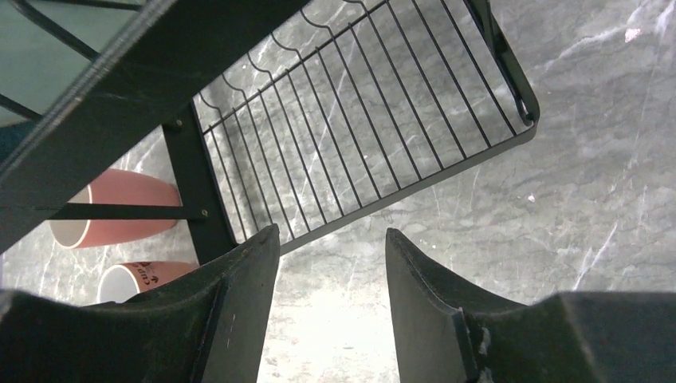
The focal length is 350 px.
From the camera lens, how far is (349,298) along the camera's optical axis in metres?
0.31

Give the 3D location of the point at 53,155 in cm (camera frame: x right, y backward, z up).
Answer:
(-6.4, -7.5, 0.8)

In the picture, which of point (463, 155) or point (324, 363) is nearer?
point (463, 155)

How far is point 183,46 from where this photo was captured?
0.198 ft

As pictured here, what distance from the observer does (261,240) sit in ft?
0.40

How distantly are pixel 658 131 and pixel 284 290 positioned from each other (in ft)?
1.03

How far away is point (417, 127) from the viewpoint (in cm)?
28.7

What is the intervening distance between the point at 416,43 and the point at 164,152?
0.33m

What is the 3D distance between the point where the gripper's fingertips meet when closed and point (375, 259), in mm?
157

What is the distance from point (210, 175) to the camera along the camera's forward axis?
343 millimetres

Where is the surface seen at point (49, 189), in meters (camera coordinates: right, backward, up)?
(-0.076, -0.088, 0.000)

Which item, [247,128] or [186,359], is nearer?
[186,359]

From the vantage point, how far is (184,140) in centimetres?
34.1

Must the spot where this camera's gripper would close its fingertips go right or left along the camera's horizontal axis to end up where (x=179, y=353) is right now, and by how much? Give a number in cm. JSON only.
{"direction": "left", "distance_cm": 2.3}

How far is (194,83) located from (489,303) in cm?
7.3

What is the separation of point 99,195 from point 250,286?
300 mm

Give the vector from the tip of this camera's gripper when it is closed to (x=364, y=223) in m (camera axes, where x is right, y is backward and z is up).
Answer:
(0.024, -0.154, -0.011)

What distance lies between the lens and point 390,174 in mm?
295

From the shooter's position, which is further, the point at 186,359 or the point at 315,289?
the point at 315,289

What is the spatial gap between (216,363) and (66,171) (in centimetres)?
5.8

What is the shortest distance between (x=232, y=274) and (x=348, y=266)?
0.23 m

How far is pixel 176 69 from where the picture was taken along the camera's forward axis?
64 mm

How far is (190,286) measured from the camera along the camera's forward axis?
82 mm

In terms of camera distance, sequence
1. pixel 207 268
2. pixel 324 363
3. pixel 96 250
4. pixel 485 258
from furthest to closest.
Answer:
pixel 96 250 > pixel 324 363 > pixel 485 258 > pixel 207 268

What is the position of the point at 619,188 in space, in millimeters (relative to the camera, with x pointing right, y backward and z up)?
(180, -224, 1)

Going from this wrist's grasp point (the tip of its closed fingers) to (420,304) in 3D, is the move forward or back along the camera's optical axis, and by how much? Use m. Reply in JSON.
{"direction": "back", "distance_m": 0.073}

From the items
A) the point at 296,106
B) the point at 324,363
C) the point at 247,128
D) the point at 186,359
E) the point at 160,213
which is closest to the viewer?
the point at 186,359
